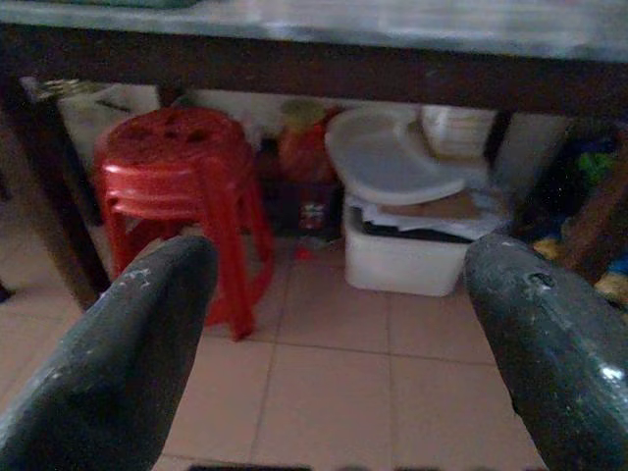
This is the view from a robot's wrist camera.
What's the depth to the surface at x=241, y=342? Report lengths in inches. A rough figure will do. 36in
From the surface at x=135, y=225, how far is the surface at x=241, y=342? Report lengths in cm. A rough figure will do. 38cm
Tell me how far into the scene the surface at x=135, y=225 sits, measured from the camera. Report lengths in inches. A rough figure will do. 37in
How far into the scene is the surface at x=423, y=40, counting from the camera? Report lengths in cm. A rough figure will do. 45cm
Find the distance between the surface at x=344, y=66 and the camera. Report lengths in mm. 489mm
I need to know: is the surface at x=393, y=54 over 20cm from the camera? yes
